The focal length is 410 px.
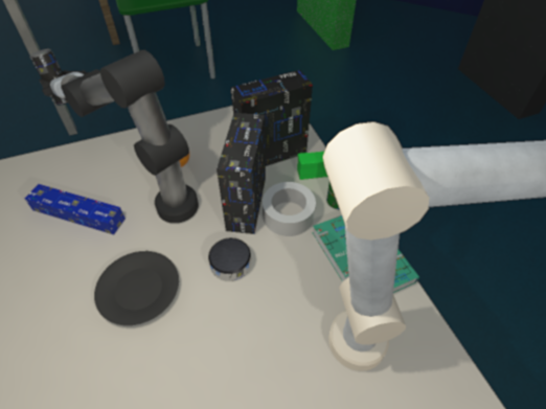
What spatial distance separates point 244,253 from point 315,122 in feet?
4.717

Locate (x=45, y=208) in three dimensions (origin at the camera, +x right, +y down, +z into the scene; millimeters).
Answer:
(-497, 9, 906)

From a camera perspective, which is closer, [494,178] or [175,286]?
[494,178]

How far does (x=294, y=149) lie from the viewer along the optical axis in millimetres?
1021

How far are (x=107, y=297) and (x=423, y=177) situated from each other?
64.4 centimetres

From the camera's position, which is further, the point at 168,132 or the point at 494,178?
the point at 168,132

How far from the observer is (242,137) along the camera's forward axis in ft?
2.636

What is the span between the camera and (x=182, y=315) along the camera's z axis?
778 mm

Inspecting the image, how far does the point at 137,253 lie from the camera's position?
33.37 inches

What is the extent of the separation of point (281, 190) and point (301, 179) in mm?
97

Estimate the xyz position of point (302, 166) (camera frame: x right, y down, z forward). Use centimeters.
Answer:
(7.0, -8.8, 96.1)

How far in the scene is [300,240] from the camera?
0.885 m

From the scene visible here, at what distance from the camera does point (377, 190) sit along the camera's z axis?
34.7 centimetres

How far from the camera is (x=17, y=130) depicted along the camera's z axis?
2096mm

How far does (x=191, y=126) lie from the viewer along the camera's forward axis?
1122mm

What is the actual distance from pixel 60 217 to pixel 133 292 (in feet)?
0.879

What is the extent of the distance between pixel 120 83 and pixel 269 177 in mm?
434

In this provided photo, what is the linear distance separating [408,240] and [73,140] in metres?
1.645

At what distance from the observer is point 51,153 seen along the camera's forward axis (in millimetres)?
1055

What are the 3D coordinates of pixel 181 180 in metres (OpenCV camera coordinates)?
(-0.189, -0.050, 0.856)
